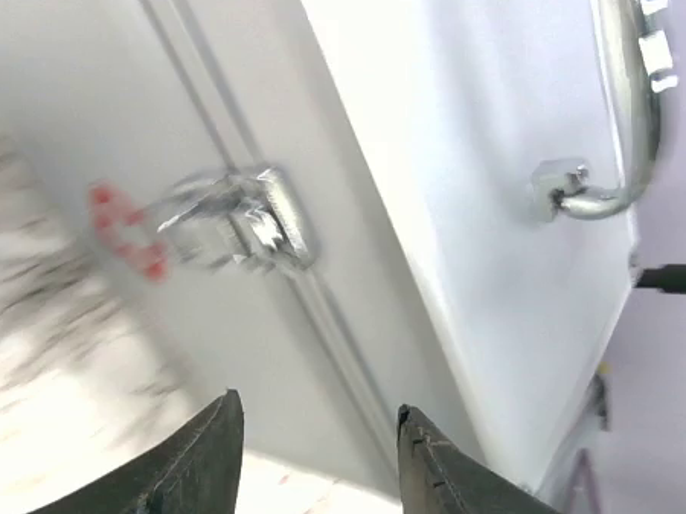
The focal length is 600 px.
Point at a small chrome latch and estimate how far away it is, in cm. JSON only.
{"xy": [241, 218], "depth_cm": 15.6}
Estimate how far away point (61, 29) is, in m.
0.157
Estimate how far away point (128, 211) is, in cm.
20.0
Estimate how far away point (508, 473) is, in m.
0.187
